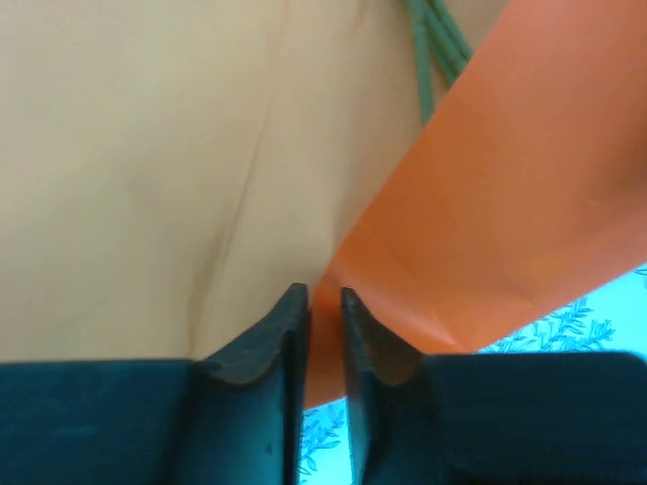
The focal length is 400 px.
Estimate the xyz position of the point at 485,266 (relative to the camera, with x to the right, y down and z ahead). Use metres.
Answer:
(0.066, 0.009, 0.158)

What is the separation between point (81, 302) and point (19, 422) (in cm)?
14.5

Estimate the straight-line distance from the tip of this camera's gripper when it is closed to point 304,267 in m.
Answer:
0.01

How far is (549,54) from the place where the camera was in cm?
15.4

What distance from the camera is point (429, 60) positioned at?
6.18 inches

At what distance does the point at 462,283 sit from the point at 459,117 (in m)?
0.07

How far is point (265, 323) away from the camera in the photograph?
103 millimetres

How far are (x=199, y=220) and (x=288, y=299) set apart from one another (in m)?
0.06

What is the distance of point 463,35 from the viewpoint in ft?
0.52

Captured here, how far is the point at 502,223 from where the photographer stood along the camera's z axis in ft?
0.52

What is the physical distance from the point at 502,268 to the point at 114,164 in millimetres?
160

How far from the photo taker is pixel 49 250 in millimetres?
156

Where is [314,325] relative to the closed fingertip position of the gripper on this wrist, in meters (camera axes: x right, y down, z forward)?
(-0.003, 0.014, 0.008)

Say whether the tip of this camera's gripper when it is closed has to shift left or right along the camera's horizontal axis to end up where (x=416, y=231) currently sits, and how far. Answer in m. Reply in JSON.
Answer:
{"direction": "right", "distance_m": 0.037}

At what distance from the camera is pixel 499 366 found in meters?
0.03

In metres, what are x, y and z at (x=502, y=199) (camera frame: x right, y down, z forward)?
(0.073, -0.017, 0.157)

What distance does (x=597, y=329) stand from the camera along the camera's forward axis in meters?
0.16

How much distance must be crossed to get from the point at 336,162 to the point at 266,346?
9.1cm

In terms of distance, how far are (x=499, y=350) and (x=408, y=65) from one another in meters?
0.12

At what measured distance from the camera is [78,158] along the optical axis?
0.15 m

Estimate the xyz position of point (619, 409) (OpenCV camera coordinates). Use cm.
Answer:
(2.3, 1.3, 3.1)

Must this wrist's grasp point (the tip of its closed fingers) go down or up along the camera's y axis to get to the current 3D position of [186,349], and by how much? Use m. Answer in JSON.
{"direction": "down", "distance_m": 0.024}
